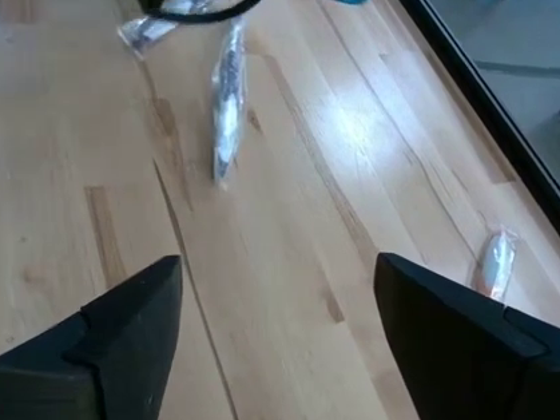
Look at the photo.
Query: quick check: the point at (118, 198) or the point at (370, 22) closer to cam? Reply in plain English.
Result: The point at (118, 198), by the look of it.
Query: Farther one, the point at (238, 202) or the point at (539, 91)? Reply in plain English.
Result: The more distant is the point at (539, 91).
Query: The point at (294, 270): more than 48 centimetres from the lens or not? Answer yes or no.
Result: No.
Query: The point at (285, 229) is it farther from camera than the point at (516, 340)? Answer yes or no.
Result: Yes.
